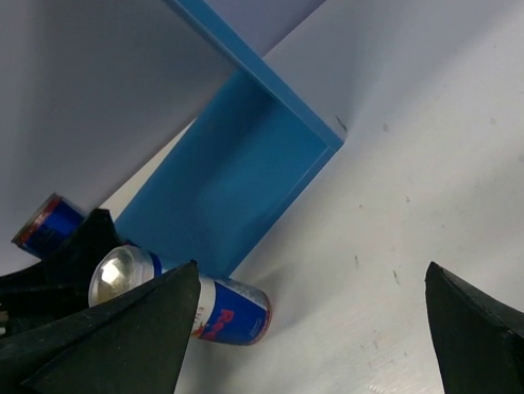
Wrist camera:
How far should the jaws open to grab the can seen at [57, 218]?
About 3 cm across.

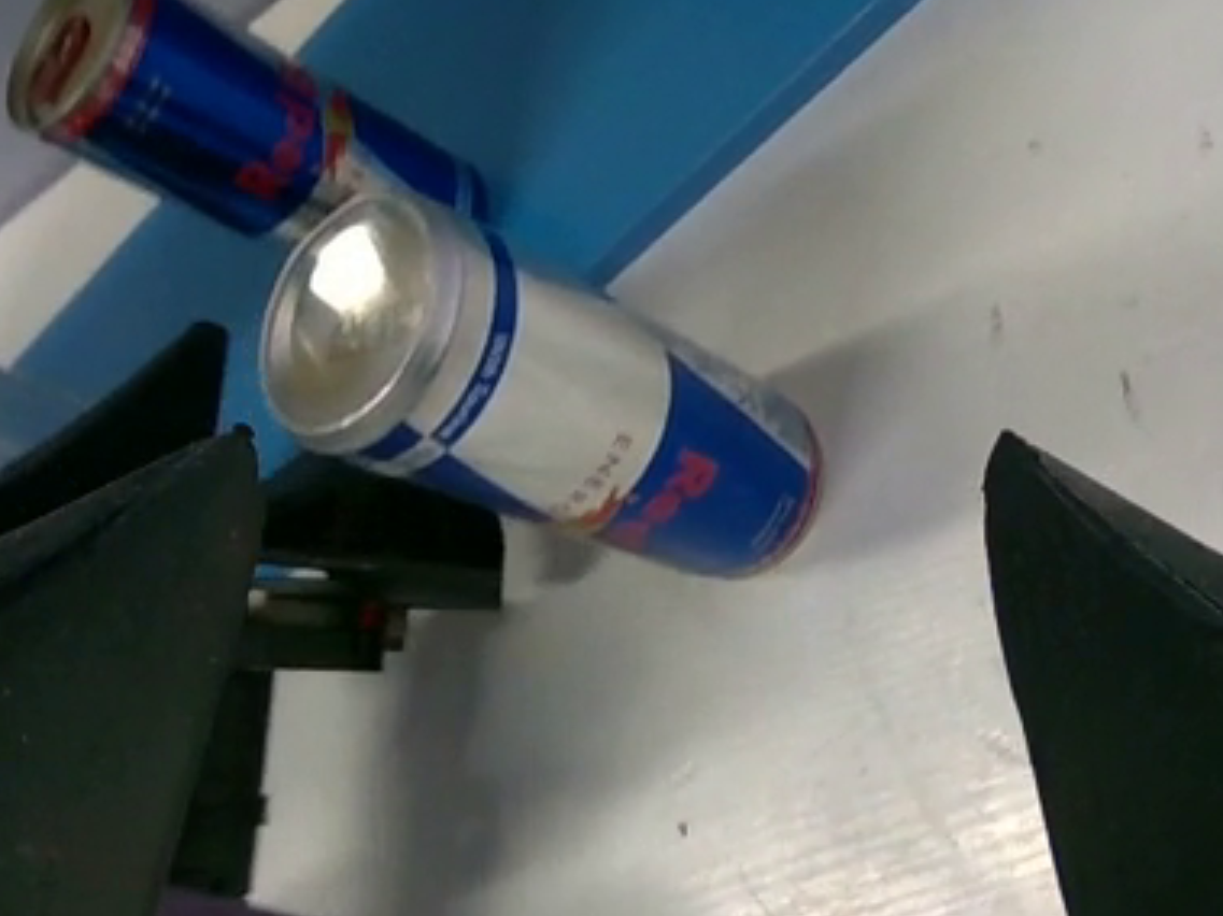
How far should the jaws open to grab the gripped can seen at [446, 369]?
About 5 cm across.

